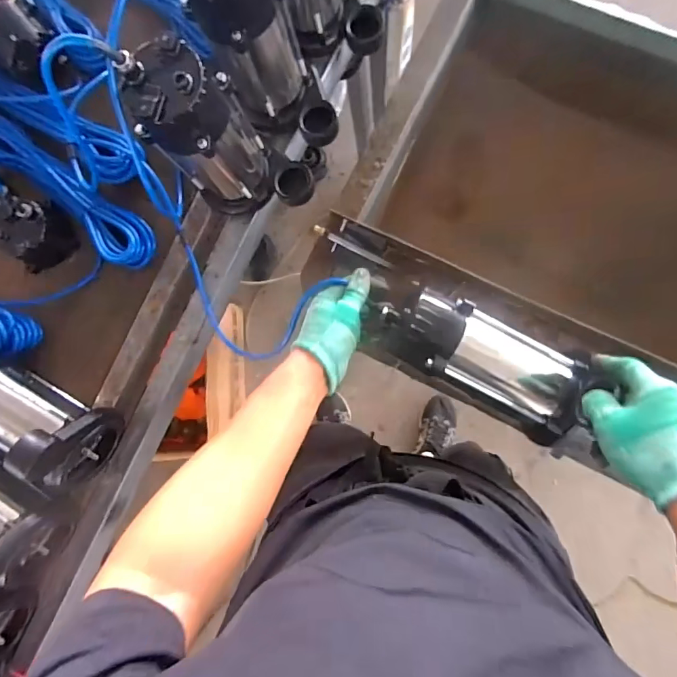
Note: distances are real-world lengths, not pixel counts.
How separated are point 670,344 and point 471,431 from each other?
560mm

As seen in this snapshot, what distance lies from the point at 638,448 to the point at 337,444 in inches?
16.12

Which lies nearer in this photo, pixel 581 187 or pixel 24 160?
pixel 24 160

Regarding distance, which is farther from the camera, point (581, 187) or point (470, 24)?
point (581, 187)

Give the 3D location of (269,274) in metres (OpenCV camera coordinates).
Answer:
(-0.226, -0.211, 1.416)

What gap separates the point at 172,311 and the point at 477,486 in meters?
0.503

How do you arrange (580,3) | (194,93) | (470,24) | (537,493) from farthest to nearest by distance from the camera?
(537,493), (470,24), (580,3), (194,93)

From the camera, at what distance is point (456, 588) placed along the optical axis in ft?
0.972

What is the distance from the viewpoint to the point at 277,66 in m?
0.547

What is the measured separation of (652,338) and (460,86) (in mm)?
781

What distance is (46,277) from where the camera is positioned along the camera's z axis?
77.7 cm

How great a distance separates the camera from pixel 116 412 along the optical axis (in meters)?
0.621

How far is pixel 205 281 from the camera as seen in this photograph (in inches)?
25.27

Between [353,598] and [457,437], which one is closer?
[353,598]

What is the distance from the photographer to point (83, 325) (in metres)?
0.791

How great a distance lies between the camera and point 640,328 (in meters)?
1.051

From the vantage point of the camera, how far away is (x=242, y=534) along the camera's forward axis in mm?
381

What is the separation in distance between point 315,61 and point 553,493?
1.279 meters

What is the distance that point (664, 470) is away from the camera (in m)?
0.334

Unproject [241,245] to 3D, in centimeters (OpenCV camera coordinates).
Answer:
(-14.7, -14.1, 65.5)

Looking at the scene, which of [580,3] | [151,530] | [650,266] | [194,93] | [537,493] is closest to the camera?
[151,530]

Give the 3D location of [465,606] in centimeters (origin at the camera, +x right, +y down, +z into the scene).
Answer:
(8.2, 17.5, 28.0)

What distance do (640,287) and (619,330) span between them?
118mm
